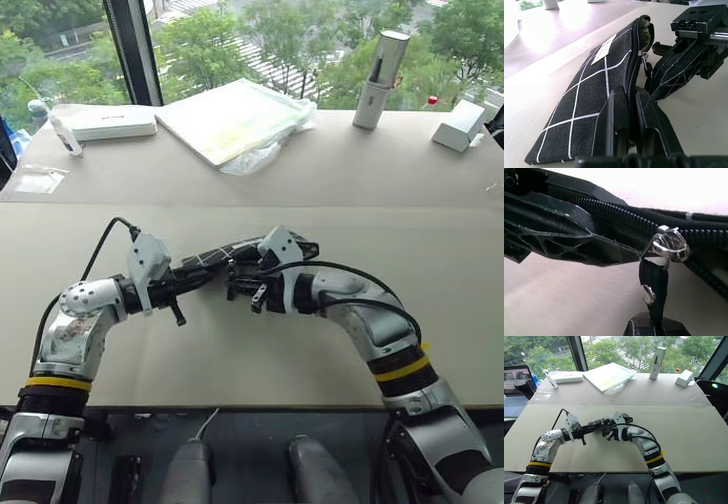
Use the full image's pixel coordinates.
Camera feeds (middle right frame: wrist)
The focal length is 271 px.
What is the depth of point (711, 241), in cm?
6.7
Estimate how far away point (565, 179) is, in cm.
11.0
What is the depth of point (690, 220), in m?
0.073
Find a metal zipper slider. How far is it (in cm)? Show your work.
Location: (669, 244)
Edges: (653, 235), (689, 250)
Apparent size = √((689 − 653)² + (250 − 235)²) = 39 px
Physical size ≈ 1.0 cm
Distance = focal length × physical size ÷ apparent size = 271 × 1.0 ÷ 39 = 6.9 cm
